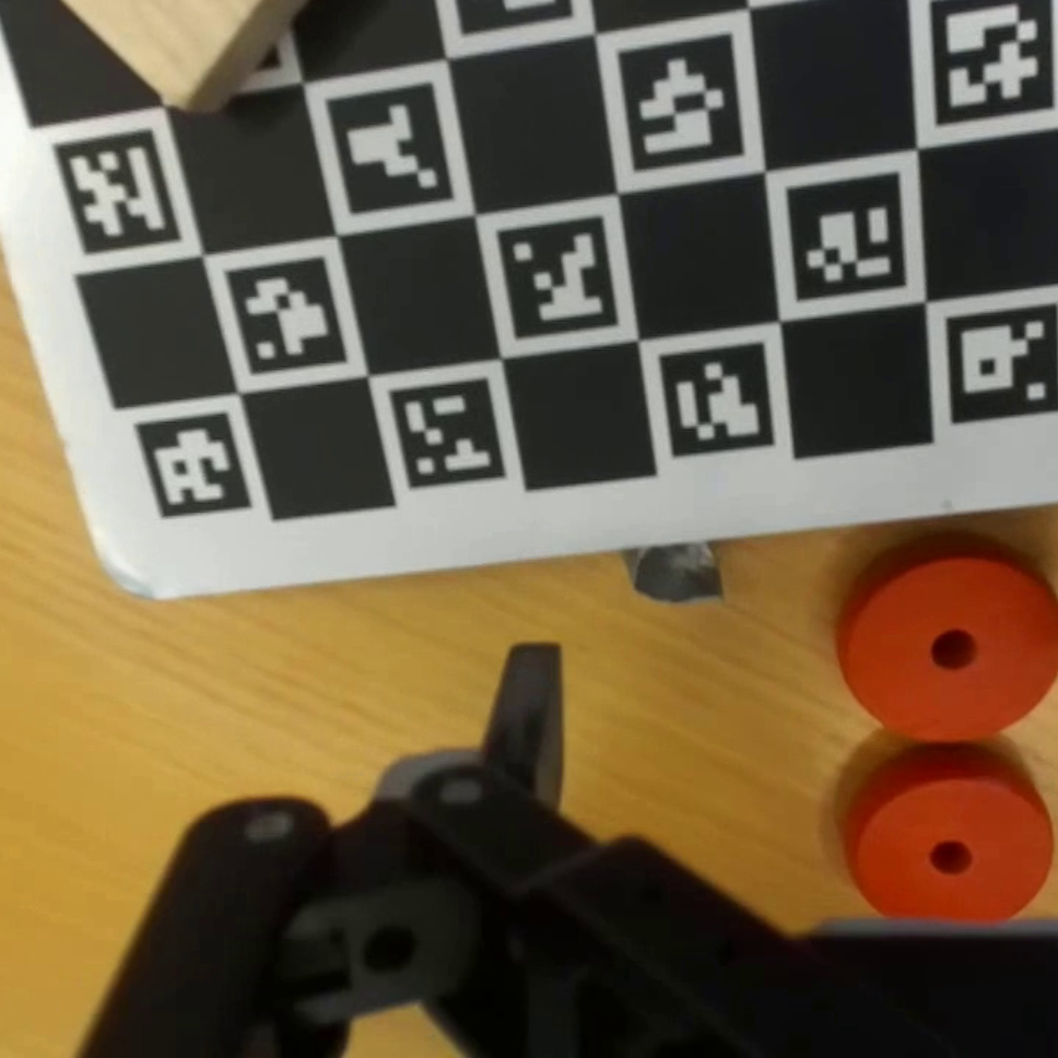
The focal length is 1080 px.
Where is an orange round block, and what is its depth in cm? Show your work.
Position in the image: (949, 820)
Edges: (844, 834), (1052, 834)
Size in the image = 1052 - 844 = 208 px
Physical size ≈ 3.7 cm
Distance from the camera = focal length * physical size / size in the image = 1080 * 3.7 / 208 = 19.2 cm
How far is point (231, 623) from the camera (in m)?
0.197
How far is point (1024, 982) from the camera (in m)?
0.090
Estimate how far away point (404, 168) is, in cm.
14.8
